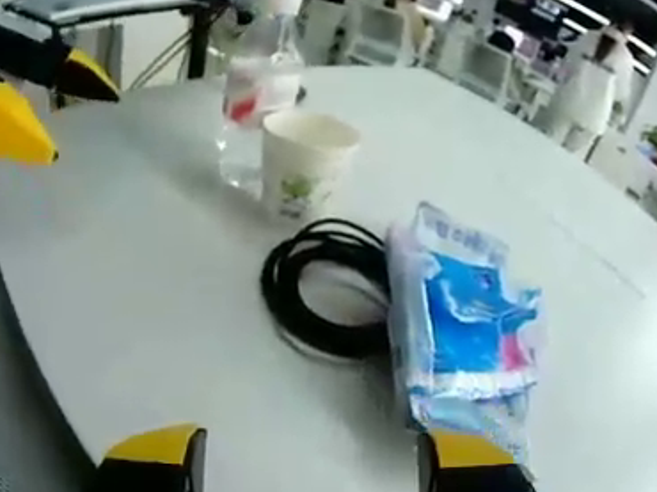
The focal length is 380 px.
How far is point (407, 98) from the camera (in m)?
0.71
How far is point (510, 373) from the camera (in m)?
0.22
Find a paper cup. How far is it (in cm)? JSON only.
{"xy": [308, 148], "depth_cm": 25.0}
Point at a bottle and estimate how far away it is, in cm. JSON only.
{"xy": [263, 75], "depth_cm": 26.1}
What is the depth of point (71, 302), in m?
0.21
